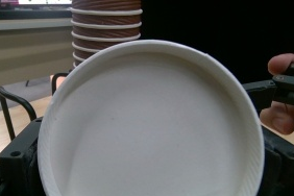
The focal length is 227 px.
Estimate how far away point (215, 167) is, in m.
0.079
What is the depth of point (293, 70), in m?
0.204
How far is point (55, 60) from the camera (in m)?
1.747
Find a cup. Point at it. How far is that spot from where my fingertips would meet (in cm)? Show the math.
Where the fingertips would meet: at (137, 140), depth ~ 11.4 cm
Cup: at (147, 151), depth ~ 8.2 cm
Ahead = object depth - fingertip depth = 8.2 - 11.4 = -3.2 cm
Right of the fingertips ~ 0.1 cm
Down from the fingertips ~ 0.2 cm
Straight-line distance = sqrt(ahead**2 + right**2 + down**2) = sqrt((-3.2)**2 + 0.1**2 + 0.2**2) = 3.2 cm
